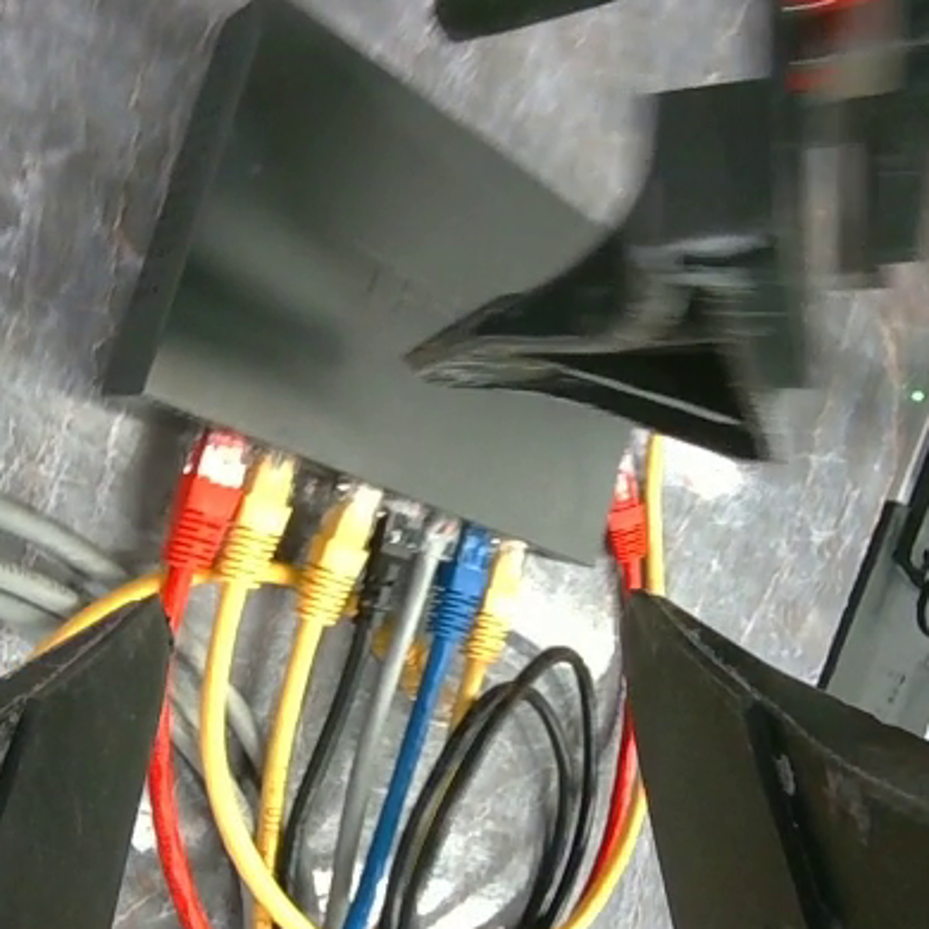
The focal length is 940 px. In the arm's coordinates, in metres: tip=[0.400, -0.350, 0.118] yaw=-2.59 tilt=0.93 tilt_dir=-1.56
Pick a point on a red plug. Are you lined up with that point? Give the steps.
Red plug: at (210, 487)
Spot straight below the gripper: (181, 540)
Error right in the image ≈ 0.006 m
Error up in the image ≈ 0.012 m
Image right, in the arm's axes = (cos(yaw), sin(yaw)) = (cos(-2.59), sin(-2.59)) = (-0.852, -0.524)
Image up, in the arm's axes = (-sin(yaw), cos(yaw)) = (0.524, -0.852)
Move = error right × image right + error up × image up = 0.006 × (-0.852, -0.524) + 0.012 × (0.524, -0.852) = (0.001, -0.013) m
New position = tip + move = (0.400, -0.350) + (0.001, -0.013) = (0.401, -0.363) m
Length of the move = √(0.001² + (-0.013)²) = 0.013 m
Lined up (within 0.02 m)? 0.013 < 0.02, so yes
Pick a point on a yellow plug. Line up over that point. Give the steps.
Yellow plug: at (496, 613)
Spot straight below the gripper: (181, 540)
Error right in the image ≈ 0.099 m
Error up in the image ≈ -0.033 m
Image right, in the arm's axes = (cos(yaw), sin(yaw)) = (cos(-2.59), sin(-2.59)) = (-0.852, -0.524)
Image up, in the arm's axes = (-sin(yaw), cos(yaw)) = (0.524, -0.852)
Move = error right × image right + error up × image up = 0.099 × (-0.852, -0.524) + (-0.033) × (0.524, -0.852) = (-0.102, -0.024) m
New position = tip + move = (0.400, -0.350) + (-0.102, -0.024) = (0.298, -0.374) m
Length of the move = √((-0.102)² + (-0.024)²) = 0.105 m
Lined up already (within 0.02 m)? 0.105 ≥ 0.02, so no
